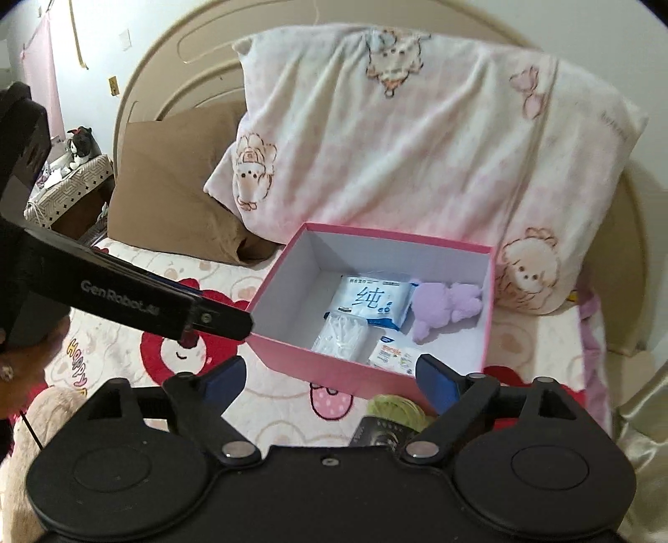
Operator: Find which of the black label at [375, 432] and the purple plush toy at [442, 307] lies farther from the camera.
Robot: The more distant is the purple plush toy.
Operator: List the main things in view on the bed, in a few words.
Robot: Box, packets, purple plush toy, green ball, pillows
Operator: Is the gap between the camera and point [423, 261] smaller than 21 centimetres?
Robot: no
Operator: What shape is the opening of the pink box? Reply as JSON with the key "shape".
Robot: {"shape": "rectangular"}
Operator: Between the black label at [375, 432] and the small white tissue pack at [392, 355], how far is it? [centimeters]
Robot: It's about 12.5 centimetres.
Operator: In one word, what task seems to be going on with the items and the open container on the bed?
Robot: Packing
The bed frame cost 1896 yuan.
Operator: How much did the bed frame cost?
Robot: 1896 yuan
